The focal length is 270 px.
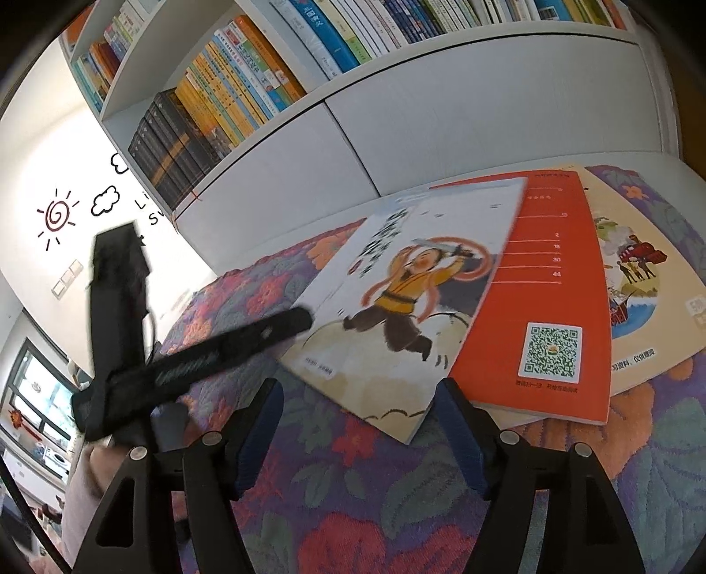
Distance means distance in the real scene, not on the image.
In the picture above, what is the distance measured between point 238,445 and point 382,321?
0.119m

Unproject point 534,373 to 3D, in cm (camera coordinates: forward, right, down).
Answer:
(9.7, 7.7, 2.7)

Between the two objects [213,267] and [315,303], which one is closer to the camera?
[315,303]

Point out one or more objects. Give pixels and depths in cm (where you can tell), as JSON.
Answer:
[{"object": "flowery cloth", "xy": [353, 508], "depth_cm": 10.5}, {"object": "bottom book", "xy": [640, 287]}, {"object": "bookshelf", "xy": [247, 88]}, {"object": "top book", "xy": [397, 309], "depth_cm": 17.1}]

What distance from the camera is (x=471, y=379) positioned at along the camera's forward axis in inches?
4.49

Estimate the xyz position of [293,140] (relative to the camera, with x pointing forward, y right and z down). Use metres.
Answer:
(0.340, -0.093, -0.258)

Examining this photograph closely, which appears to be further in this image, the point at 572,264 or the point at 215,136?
the point at 215,136

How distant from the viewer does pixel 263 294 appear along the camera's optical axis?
31.4 centimetres

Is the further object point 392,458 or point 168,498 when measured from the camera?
point 392,458

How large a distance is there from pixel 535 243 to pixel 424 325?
0.296 feet

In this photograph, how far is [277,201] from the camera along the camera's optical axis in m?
0.434

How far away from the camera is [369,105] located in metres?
0.278

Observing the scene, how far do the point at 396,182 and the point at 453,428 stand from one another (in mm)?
356

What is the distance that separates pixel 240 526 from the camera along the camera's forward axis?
4.68 inches

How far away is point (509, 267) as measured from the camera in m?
0.140

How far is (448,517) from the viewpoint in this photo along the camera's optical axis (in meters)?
0.083

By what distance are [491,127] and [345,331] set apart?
1.016 ft

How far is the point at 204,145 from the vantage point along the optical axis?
0.401 meters
